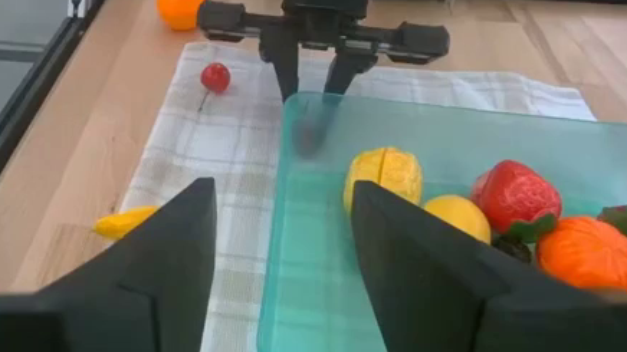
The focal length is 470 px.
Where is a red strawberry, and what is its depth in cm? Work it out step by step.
Location: (518, 196)
Opposite edges: (491, 224), (544, 179)
Apparent span = sqrt((544 - 491)**2 + (224 - 179)**2) = 70 px
Physical span ~ 4.1 cm
Distance from the camera = focal length * physical span / apparent span = 470 * 4.1 / 70 = 27.5 cm
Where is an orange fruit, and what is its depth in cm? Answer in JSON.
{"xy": [591, 259], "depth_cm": 25.4}
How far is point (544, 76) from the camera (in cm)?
44.5
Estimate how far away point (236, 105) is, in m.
0.40
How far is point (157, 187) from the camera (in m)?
0.33
